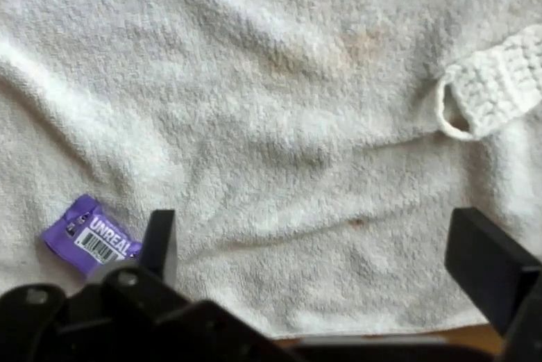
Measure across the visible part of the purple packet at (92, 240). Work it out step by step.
Real size ~ 4.1 cm
Edge pixels: (70, 264), (113, 220)
Apparent size = sqrt((113 - 70)**2 + (264 - 220)**2) = 62 px
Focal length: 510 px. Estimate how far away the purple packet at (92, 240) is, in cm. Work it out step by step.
Distance from the camera = focal length * real size / apparent size = 510 * 4.1 / 62 = 33.7 cm
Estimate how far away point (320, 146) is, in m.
0.33
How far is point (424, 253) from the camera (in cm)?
35.6
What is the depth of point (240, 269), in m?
0.37
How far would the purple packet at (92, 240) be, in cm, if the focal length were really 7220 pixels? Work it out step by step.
Distance from the camera = focal length * real size / apparent size = 7220 * 4.1 / 62 = 477.5 cm
